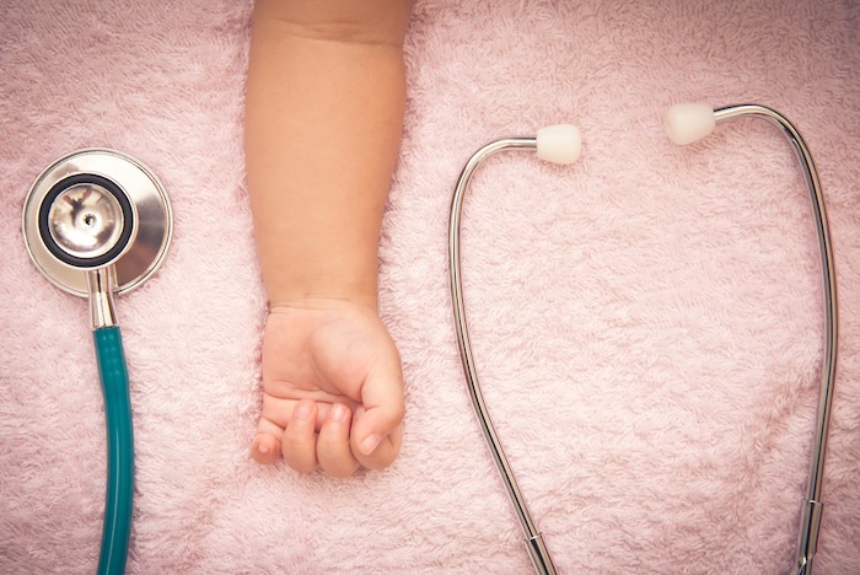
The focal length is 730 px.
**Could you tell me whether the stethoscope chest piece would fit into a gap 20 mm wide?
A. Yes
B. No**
B. No

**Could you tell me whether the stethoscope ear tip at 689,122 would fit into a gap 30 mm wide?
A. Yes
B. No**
A. Yes

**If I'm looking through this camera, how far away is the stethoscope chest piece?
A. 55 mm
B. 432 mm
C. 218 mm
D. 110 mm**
C. 218 mm

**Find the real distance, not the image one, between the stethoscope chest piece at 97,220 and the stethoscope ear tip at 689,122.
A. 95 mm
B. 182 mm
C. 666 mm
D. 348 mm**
B. 182 mm

